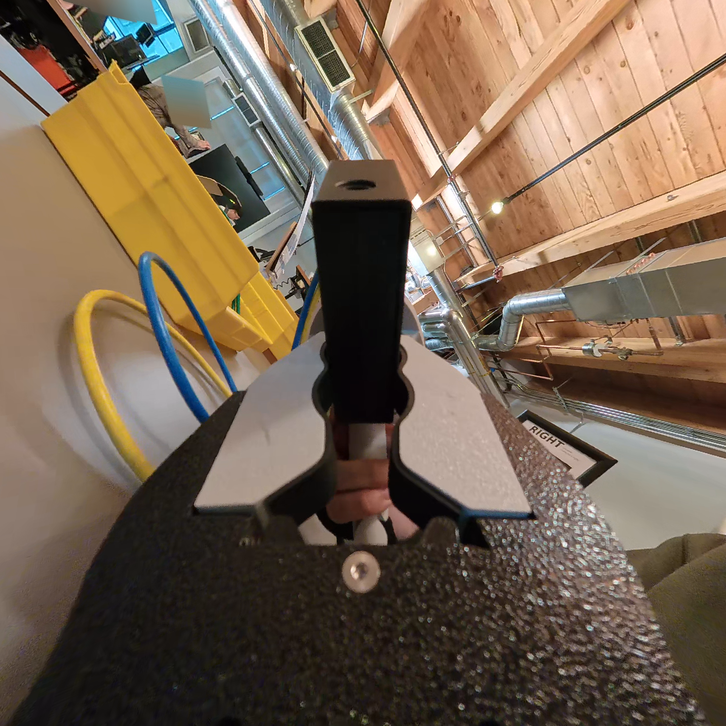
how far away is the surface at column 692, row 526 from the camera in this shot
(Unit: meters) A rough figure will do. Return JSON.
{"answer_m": 2.08}
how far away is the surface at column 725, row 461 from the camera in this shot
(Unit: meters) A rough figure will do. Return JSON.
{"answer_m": 2.31}
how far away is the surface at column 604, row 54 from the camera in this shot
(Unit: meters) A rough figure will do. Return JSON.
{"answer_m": 1.97}
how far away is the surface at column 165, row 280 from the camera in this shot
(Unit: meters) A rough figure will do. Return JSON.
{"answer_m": 0.31}
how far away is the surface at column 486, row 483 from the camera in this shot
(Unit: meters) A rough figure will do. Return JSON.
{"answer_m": 0.07}
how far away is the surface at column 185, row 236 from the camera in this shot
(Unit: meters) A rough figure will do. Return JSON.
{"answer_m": 0.31}
